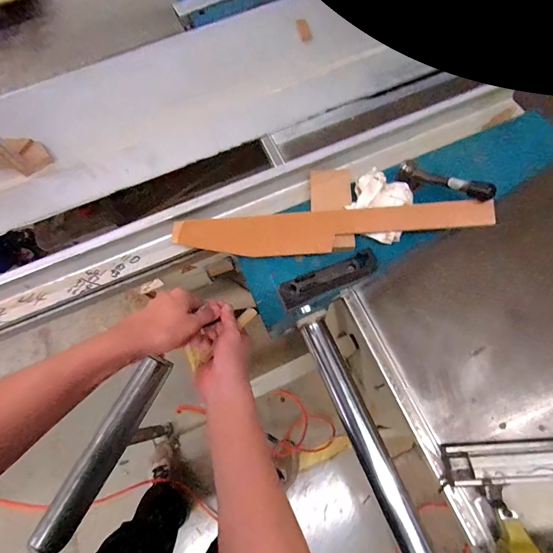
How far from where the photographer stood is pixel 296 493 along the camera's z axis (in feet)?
3.731

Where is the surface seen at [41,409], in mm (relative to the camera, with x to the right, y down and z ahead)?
(-213, 121, 302)

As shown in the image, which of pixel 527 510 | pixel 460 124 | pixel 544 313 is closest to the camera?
pixel 527 510

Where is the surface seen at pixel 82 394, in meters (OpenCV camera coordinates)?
(-0.198, 0.121, 0.340)

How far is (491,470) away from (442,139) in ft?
1.583

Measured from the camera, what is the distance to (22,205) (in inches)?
27.16

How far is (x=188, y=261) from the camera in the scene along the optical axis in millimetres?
540

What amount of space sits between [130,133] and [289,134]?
39.0cm

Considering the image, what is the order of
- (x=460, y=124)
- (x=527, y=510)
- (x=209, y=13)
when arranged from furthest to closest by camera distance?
(x=209, y=13)
(x=460, y=124)
(x=527, y=510)

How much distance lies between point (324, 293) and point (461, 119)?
1.188 feet

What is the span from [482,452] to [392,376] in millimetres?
131

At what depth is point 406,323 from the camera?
50.8 cm

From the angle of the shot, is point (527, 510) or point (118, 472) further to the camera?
point (118, 472)

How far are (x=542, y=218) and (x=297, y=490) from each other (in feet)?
3.571

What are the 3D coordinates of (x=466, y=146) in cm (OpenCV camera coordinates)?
(30.0, -20.6, 52.5)

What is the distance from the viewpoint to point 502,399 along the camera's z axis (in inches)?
17.62

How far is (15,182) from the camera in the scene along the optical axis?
2.164ft

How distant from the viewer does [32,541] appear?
0.434 meters

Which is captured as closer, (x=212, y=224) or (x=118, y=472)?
(x=212, y=224)

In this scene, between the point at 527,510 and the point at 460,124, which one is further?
the point at 460,124

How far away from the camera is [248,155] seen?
0.649m

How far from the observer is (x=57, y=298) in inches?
19.82

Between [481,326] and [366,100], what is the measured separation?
485mm
